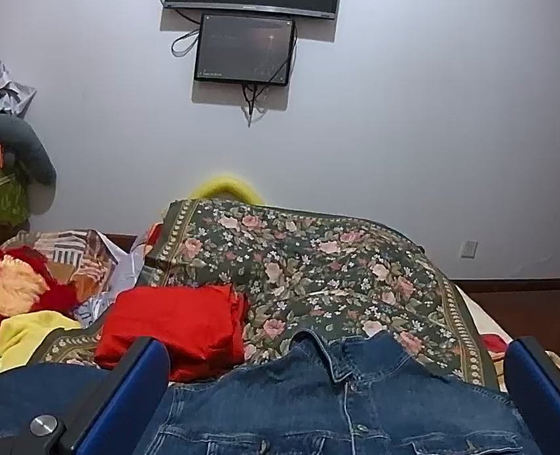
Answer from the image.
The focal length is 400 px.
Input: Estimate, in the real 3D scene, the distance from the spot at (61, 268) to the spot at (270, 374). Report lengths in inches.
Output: 28.6 inches.
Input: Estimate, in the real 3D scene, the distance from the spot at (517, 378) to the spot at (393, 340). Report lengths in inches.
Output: 20.9 inches.
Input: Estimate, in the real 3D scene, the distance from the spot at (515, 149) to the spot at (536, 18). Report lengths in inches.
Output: 28.7 inches.
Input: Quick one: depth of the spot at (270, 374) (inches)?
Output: 20.6 inches.
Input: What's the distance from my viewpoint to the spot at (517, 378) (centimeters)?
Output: 9.1 centimeters.
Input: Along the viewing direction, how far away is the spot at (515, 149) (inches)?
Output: 70.0 inches.
